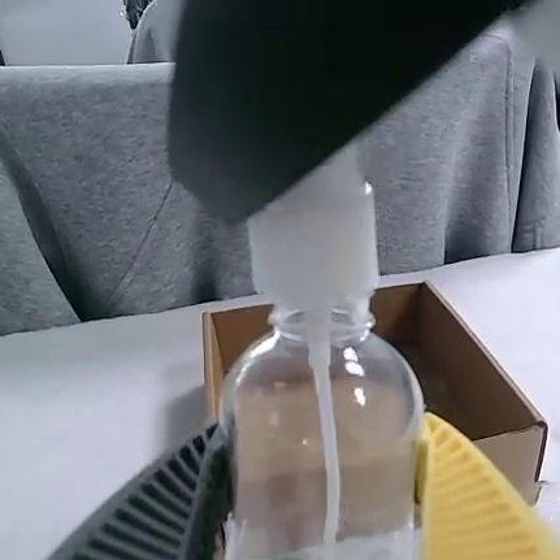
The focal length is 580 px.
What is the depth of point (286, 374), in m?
0.104
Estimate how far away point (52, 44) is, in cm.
149.8
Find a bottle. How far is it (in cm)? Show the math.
Position in the image: (321, 408)
Opposite edges: (227, 382), (419, 387)
Apparent size = √((419 - 227)² + (387 - 382)²) = 192 px
Real size ≈ 3.7 cm
Distance from the camera = focal length · real size / apparent size = 580 · 3.7 / 192 = 11.2 cm
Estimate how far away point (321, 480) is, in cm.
10.4
